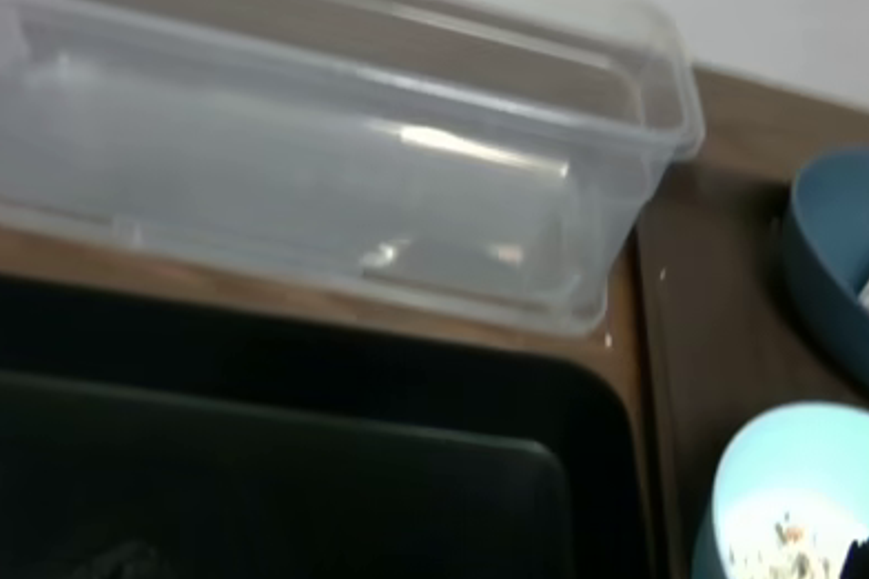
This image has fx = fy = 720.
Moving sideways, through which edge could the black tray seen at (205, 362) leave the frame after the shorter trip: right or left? left
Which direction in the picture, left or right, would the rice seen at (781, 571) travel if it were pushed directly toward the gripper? left
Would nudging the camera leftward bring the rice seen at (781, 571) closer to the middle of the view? no
